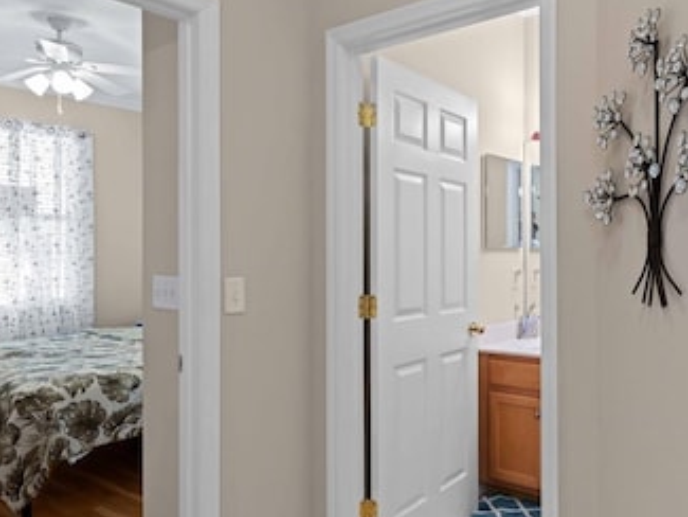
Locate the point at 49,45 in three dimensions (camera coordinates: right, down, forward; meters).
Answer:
(-1.72, -1.29, 4.19)

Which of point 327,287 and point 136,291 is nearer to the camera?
point 327,287

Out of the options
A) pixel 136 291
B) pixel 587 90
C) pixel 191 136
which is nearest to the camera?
pixel 587 90

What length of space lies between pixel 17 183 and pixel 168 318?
13.0 feet

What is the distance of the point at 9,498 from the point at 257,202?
1.99 meters

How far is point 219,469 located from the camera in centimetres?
217

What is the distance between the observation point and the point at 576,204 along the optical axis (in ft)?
5.43

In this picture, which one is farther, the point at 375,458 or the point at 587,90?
the point at 375,458

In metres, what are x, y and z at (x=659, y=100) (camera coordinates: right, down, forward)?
(0.68, -0.34, 1.27)

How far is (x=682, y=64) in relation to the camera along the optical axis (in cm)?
117

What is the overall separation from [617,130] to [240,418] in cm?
152

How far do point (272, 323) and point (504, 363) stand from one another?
1.37 meters

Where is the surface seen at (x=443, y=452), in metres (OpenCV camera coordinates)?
(0.46, 0.86, 2.81)

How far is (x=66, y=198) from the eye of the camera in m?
5.88

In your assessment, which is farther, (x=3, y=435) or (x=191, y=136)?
(x=3, y=435)

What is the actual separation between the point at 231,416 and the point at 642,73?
5.37ft

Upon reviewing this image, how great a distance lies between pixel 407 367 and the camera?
102 inches

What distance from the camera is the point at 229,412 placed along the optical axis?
2200mm

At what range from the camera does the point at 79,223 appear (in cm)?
595

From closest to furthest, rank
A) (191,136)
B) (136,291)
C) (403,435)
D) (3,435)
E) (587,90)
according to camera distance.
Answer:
(587,90), (191,136), (403,435), (3,435), (136,291)

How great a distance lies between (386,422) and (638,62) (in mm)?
1643

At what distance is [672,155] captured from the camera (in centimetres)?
125

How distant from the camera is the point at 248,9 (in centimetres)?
222
